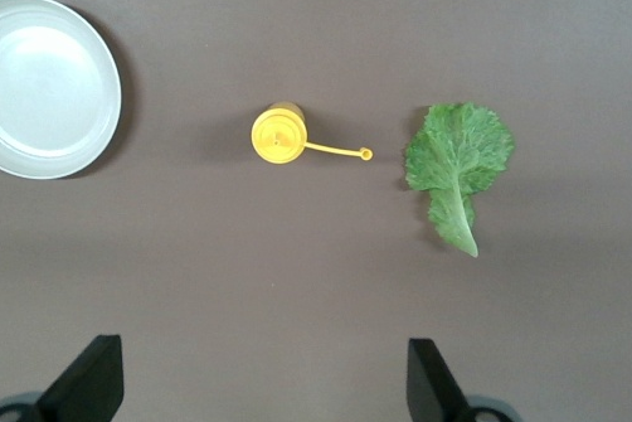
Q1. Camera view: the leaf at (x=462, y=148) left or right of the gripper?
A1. Right.

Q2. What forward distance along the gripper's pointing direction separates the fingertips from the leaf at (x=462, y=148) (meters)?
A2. 0.38 m.

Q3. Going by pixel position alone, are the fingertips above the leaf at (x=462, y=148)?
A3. No.

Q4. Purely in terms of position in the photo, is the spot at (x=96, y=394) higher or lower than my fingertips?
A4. Lower.

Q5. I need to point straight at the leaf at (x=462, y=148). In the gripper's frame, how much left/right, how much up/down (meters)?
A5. 0.19 m to the right / 0.04 m up.

